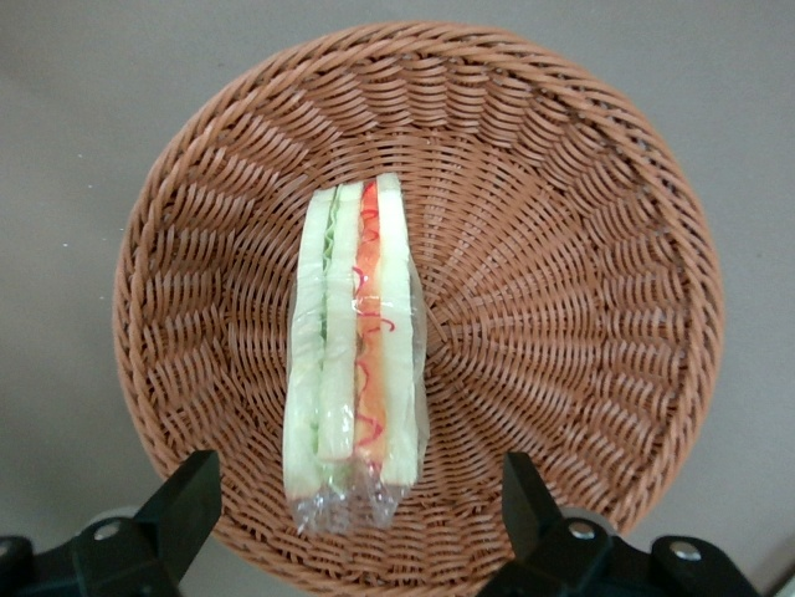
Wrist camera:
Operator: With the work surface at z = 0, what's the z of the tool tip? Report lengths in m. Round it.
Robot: 0.13 m.
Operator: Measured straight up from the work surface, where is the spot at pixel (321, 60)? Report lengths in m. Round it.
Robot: 0.06 m.
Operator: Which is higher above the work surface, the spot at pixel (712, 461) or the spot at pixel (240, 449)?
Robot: The spot at pixel (240, 449).
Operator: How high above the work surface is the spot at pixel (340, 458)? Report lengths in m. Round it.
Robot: 0.13 m.
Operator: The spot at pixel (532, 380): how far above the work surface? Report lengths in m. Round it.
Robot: 0.02 m.
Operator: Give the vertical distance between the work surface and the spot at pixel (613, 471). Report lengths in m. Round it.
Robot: 0.04 m.
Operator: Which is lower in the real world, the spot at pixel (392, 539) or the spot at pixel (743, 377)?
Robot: The spot at pixel (743, 377).
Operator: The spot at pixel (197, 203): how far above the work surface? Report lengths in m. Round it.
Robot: 0.04 m.
